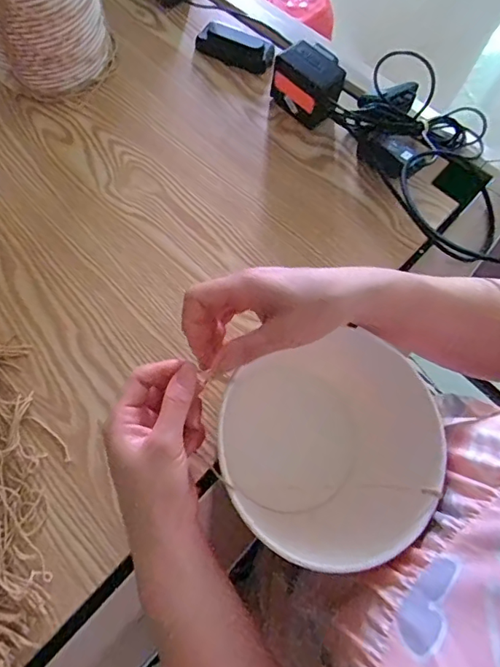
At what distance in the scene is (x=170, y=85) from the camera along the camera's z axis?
2.011 feet

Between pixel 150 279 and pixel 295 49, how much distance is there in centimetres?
32.9

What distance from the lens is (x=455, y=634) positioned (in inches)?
12.05

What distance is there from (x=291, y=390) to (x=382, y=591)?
0.631ft

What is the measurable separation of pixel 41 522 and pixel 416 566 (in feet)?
1.019

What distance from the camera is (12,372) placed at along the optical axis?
0.480m

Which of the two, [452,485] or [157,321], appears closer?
[452,485]

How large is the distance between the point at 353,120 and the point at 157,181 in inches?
9.82

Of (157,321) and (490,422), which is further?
(157,321)

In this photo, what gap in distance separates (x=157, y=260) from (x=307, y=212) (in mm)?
188

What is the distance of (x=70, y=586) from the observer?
0.441 m

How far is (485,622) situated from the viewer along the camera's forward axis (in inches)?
11.74

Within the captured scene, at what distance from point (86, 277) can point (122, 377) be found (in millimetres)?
121

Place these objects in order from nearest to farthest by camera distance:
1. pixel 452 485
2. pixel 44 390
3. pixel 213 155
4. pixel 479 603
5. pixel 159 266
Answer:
pixel 479 603 < pixel 452 485 < pixel 44 390 < pixel 159 266 < pixel 213 155

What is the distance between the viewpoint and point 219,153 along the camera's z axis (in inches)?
23.23

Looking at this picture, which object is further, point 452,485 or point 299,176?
point 299,176

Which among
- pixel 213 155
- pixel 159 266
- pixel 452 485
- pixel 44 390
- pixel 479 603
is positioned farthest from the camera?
pixel 213 155

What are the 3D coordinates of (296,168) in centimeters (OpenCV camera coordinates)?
(5.3, -21.1, 59.1)

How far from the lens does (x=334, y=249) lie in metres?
0.565

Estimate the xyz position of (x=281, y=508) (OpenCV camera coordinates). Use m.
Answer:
(0.023, 0.152, 0.486)

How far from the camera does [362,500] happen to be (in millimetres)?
492

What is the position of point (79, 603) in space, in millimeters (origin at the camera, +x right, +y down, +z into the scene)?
(-150, 222, 440)

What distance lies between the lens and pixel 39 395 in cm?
47.9
